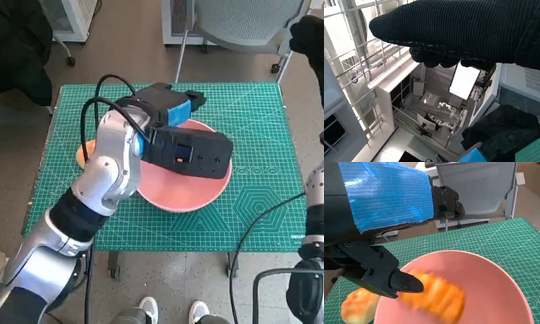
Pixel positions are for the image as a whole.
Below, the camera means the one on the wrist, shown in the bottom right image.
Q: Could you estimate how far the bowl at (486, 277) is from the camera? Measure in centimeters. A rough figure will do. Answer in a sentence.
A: Looking through the camera, the bowl at (486, 277) is about 22 centimeters away.
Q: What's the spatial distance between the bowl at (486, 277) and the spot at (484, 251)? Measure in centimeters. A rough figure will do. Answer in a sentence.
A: Going straight from the bowl at (486, 277) to the spot at (484, 251) covers 14 centimeters.
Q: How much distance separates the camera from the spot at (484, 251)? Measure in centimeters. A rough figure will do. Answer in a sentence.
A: Looking through the camera, the spot at (484, 251) is about 35 centimeters away.
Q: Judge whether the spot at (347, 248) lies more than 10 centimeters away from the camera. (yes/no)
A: no
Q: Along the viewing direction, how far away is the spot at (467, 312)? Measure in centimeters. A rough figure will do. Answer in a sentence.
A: The depth of the spot at (467, 312) is 24 centimeters.
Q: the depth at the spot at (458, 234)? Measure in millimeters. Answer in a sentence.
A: The camera is separated from the spot at (458, 234) by 425 millimeters.
